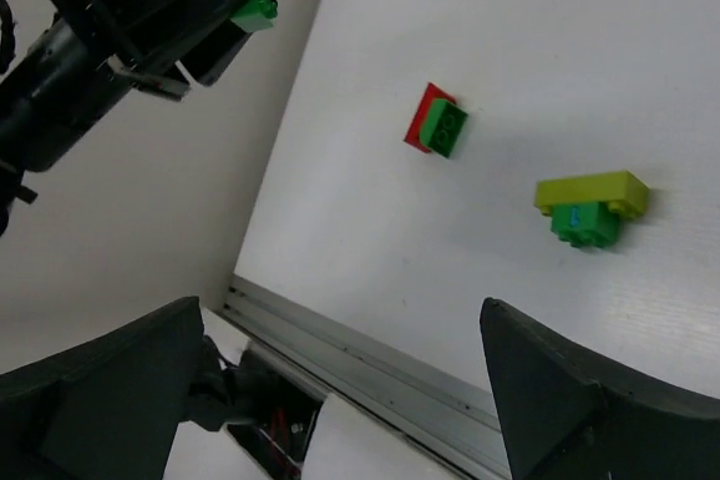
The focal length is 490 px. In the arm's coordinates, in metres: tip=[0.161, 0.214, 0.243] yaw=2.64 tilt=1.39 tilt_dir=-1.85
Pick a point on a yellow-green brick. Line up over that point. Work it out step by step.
Yellow-green brick: at (625, 195)
Spot straight below the gripper: (662, 383)
Gap right in the picture ≈ 0.015 m, after correcting for the viewing angle (in raw pixels, the point is left of the landing spot)
Gap up in the picture ≈ 0.110 m
Picture right, in the arm's axes = (cos(yaw), sin(yaw)) = (cos(2.64), sin(2.64)) = (-0.877, 0.481)
Picture up, in the arm's axes = (-sin(yaw), cos(yaw)) = (-0.481, -0.877)
Move = gap right · picture right + gap up · picture up = 0.015 · (-0.877, 0.481) + 0.110 · (-0.481, -0.877) = (-0.066, -0.089) m
New position = tip + move = (0.161, 0.214) + (-0.066, -0.089) = (0.095, 0.125) m
Length of the move = √((-0.066)² + (-0.089)²) = 0.111 m
Lined up before the move (within 0.02 m)? 0.111 ≥ 0.02, so no
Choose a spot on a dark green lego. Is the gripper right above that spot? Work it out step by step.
Dark green lego: at (581, 226)
Spot straight below the gripper: (662, 383)
Gap right in the picture ≈ -0.015 m
Gap up in the picture ≈ 0.099 m
Picture right, in the arm's axes = (cos(yaw), sin(yaw)) = (cos(2.64), sin(2.64)) = (-0.877, 0.481)
Picture up, in the arm's axes = (-sin(yaw), cos(yaw)) = (-0.481, -0.877)
Move = gap right · picture right + gap up · picture up = -0.015 · (-0.877, 0.481) + 0.099 · (-0.481, -0.877) = (-0.034, -0.094) m
New position = tip + move = (0.161, 0.214) + (-0.034, -0.094) = (0.127, 0.120) m
Length of the move = √((-0.034)² + (-0.094)²) = 0.100 m
Lined up (within 0.02 m)? 0.100 ≥ 0.02, so no
